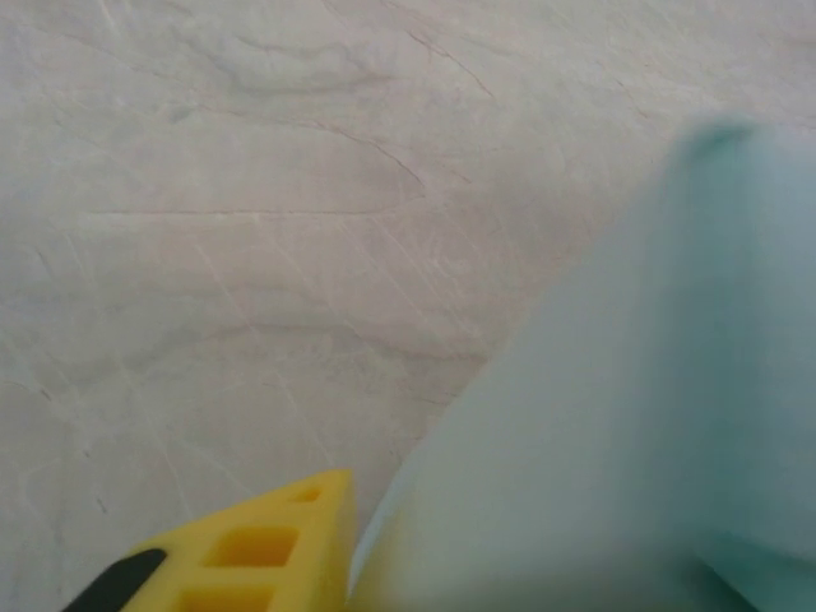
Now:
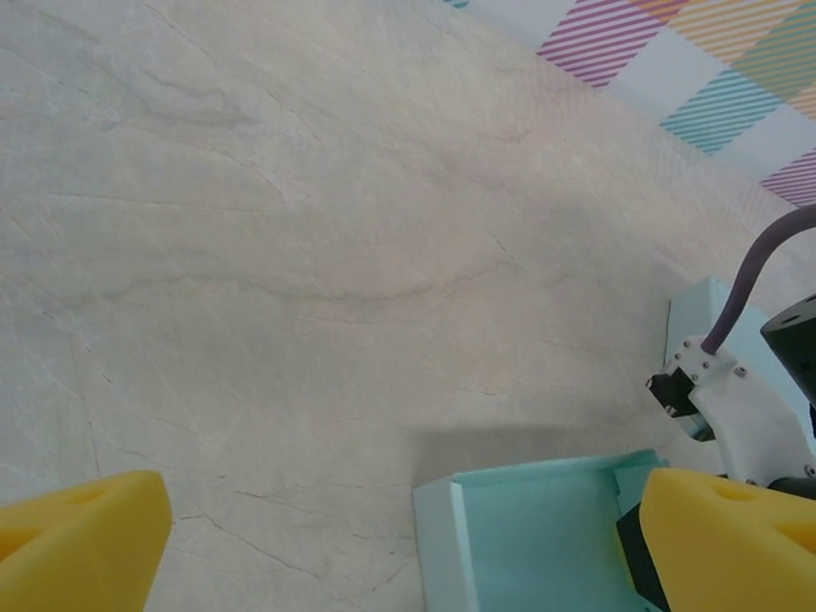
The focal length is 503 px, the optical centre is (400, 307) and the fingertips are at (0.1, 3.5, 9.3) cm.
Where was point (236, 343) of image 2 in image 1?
[318, 447]
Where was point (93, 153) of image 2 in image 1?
[155, 152]
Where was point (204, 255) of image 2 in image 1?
[284, 291]
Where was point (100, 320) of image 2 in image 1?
[113, 403]
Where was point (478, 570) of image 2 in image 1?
out of view
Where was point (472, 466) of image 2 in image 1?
out of view
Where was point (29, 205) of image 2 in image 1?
[61, 232]
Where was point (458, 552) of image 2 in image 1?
out of view
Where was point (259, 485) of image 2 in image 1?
out of view
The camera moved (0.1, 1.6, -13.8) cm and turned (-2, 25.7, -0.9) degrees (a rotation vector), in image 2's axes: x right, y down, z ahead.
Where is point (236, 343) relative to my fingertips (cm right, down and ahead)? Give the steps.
In image 1: (318, 447)
Lens distortion: small
With the camera's turn undone = (318, 447) rotated by (2, -25.7, 0.9) degrees = (48, 451)
Shift in x = 48 - 236 = -188 px
Pixels from centre = 48 - 400 = -352 px
Depth = (focal length · move right - pixels from centre · move ahead) / shift = (503 · 0.1 - (-352) · (-13.8)) / (-188) = (50.3 - 4857.6) / (-188) = -4807.3 / (-188) = 25.6 cm
Right of the camera = (x - centre x) · depth / focal length = (236 - 400) · 25.6 / 503 = -8.3 cm
Down from the camera = (y - centre y) · depth / focal length = (343 - 307) · 25.6 / 503 = 1.8 cm
Offset = (right, down, depth) - fingertips = (-8.3, 1.8, 25.6) - (0.1, 3.5, 9.3) = (-8.4, -1.7, 16.3) cm
Between the fingers? no
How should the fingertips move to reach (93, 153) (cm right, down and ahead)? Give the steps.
In image 1: (155, 152)
Lens distortion: small
With the camera's turn undone = (155, 152) rotated by (2, -25.7, 0.9) degrees = (-240, 49)
Shift in x = -240 - 93 = -333 px
Pixels from centre = -240 - 400 = -640 px
Depth = (focal length · move right - pixels from centre · move ahead) / shift = (503 · 0.1 - (-640) · (-13.8)) / (-333) = (50.3 - 8832) / (-333) = -8781.7 / (-333) = 26.4 cm
Right of the camera ≈ -16.4 cm
Down from the camera ≈ -8.2 cm
Offset = (right, down, depth) - fingertips = (-16.4, -8.2, 26.4) - (0.1, 3.5, 9.3) = (-16.5, -11.7, 17.1) cm
Between the fingers? no
